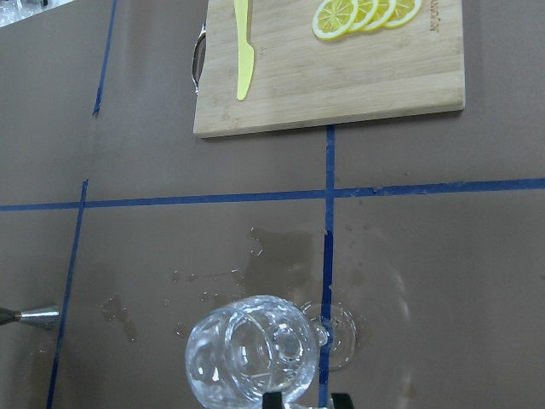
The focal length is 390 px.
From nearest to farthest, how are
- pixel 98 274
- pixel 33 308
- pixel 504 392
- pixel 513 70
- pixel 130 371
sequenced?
pixel 504 392 → pixel 513 70 → pixel 130 371 → pixel 98 274 → pixel 33 308

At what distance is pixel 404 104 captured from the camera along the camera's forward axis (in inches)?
16.36

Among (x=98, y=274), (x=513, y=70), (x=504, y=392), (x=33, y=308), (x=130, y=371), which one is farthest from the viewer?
(x=33, y=308)

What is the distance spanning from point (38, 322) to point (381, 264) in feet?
1.623

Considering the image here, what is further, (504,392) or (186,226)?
(186,226)

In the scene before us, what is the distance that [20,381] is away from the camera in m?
0.588

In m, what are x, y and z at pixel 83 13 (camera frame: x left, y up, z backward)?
(0.352, 0.351, -0.726)

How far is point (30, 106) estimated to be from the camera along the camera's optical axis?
0.733 m

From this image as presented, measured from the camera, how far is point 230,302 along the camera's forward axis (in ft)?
1.543

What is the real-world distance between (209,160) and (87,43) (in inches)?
14.78

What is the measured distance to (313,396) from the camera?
1.333 ft

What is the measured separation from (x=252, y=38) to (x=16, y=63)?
1.829 ft

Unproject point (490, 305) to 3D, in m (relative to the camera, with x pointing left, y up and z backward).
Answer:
(-0.198, -0.093, -0.359)

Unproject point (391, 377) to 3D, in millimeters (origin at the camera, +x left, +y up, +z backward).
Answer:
(-114, -168, -380)

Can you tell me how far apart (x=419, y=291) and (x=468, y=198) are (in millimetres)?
104

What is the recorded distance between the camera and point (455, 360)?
1.184 feet

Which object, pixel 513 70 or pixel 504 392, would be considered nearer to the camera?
pixel 504 392

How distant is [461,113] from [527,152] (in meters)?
0.073

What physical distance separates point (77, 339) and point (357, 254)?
0.417 meters

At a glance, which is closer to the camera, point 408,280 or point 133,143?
point 408,280

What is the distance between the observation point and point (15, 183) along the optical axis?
2.300 ft

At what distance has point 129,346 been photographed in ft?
1.698

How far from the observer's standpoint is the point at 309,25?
0.488 m
